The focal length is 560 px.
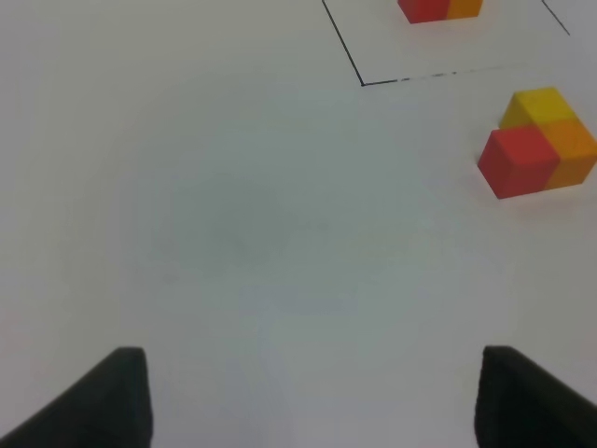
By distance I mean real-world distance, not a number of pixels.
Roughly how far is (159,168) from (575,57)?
0.434 metres

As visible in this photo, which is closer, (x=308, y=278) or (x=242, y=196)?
(x=308, y=278)

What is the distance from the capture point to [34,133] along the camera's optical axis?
46.8 cm

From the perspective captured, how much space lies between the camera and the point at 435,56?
572 millimetres

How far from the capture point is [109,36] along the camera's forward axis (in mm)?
561

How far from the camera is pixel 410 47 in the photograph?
1.905 feet

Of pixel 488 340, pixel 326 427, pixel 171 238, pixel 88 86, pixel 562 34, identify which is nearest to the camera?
pixel 326 427

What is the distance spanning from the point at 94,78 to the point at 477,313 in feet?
1.268

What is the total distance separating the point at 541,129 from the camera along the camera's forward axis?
0.447 m

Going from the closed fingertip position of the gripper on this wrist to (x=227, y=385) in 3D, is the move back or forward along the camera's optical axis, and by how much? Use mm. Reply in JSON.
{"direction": "forward", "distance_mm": 212}

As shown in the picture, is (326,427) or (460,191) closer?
(326,427)

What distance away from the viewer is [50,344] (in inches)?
13.65

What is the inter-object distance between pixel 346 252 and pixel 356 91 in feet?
0.626

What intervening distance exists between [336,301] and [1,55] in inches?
15.76

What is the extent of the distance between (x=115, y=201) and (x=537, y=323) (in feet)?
1.021

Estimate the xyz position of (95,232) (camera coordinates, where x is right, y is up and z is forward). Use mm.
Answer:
(-148, -4, 405)

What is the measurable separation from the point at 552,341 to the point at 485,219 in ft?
0.346

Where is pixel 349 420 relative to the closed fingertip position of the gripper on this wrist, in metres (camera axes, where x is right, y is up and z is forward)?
(0.023, -0.081, 0.204)

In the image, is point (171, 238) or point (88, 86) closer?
point (171, 238)

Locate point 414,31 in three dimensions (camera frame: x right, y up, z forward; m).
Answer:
(0.116, 0.206, 0.598)

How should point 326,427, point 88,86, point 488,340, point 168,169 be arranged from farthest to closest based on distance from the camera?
point 88,86
point 168,169
point 488,340
point 326,427

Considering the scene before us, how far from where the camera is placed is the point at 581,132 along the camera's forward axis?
0.446 m

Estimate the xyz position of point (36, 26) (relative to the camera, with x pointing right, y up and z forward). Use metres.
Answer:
(-0.264, 0.198, 0.564)

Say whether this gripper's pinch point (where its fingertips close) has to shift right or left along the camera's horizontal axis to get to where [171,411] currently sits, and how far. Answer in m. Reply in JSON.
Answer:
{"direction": "left", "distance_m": 0.025}

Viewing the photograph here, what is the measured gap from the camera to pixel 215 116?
1.626ft

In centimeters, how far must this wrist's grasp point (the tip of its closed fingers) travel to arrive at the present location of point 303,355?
23.4

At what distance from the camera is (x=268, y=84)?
1.735 feet
